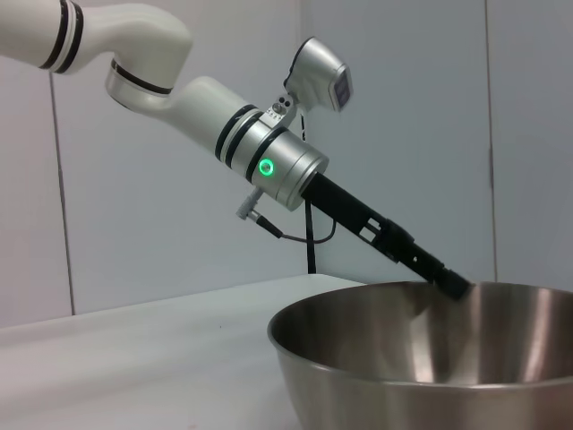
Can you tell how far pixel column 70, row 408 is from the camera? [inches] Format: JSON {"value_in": 18.7}
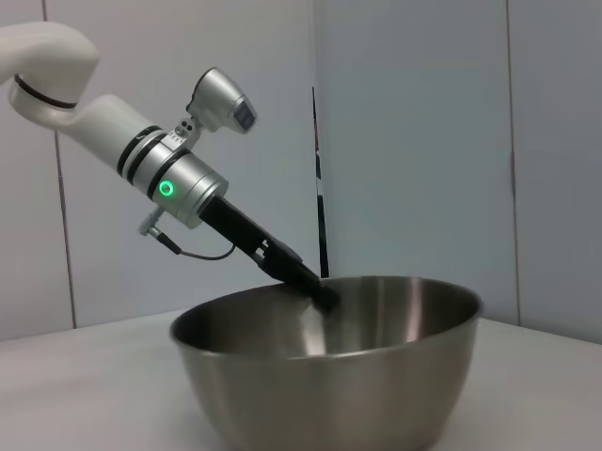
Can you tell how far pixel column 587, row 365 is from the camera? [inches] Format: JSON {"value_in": 21.5}
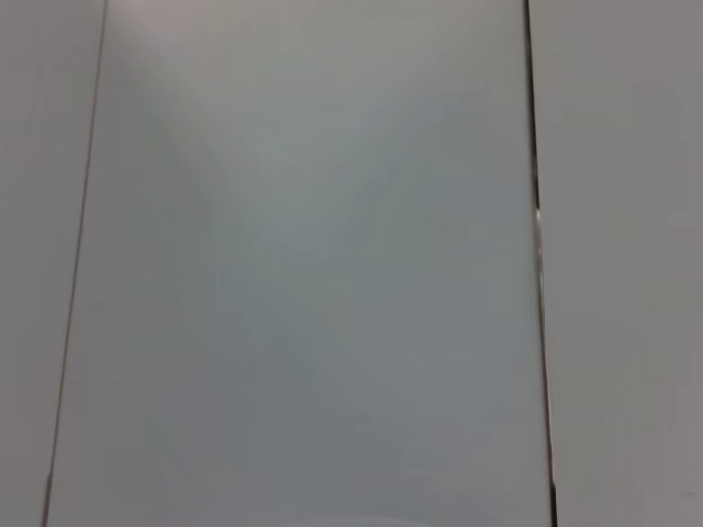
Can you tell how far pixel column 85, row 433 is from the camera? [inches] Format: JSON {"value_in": 22.0}
